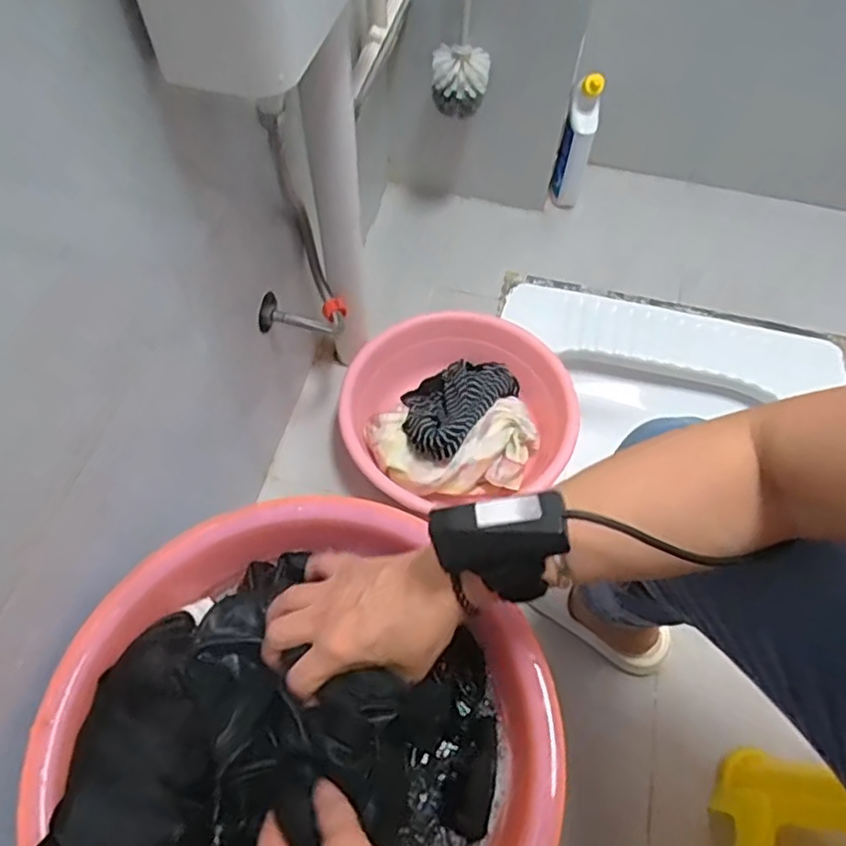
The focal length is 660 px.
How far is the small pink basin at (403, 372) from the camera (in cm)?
89.0
